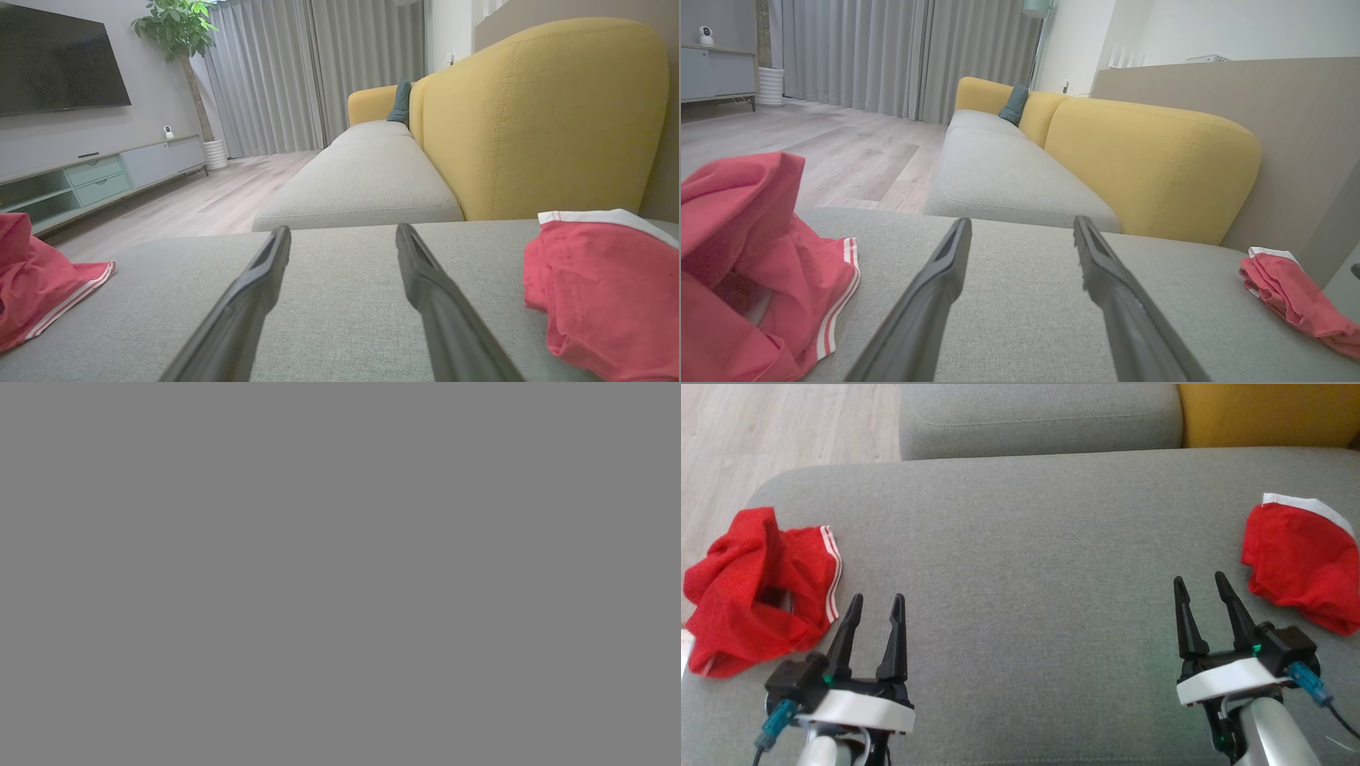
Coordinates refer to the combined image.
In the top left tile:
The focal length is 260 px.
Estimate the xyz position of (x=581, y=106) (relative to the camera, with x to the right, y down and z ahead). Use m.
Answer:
(0.412, -0.181, 0.427)

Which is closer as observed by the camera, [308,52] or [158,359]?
[158,359]

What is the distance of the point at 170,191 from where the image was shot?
2.649 meters

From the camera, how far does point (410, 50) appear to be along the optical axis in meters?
3.229

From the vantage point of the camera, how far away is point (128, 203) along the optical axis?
2463 millimetres

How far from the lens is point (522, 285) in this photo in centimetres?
27.0

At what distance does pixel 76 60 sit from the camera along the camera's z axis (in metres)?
2.008

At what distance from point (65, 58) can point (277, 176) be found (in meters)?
1.900

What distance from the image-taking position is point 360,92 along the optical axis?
2.749m

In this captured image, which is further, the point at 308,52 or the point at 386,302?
the point at 308,52

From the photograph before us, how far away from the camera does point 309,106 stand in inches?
145.59

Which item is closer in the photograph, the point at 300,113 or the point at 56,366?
the point at 56,366

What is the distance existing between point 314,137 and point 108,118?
233.3cm

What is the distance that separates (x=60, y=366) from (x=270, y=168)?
2.883 meters

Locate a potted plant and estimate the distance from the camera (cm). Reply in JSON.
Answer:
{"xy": [180, 32], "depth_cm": 282.9}

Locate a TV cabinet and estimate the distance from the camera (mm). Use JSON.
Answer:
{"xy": [101, 175], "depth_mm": 1960}

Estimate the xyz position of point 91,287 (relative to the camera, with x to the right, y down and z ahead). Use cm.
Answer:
(-38.2, 11.5, 38.8)

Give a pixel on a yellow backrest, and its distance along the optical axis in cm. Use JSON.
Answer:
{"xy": [541, 116], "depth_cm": 44.7}

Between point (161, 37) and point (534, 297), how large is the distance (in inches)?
152.79

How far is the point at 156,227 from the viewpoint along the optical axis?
173.2cm
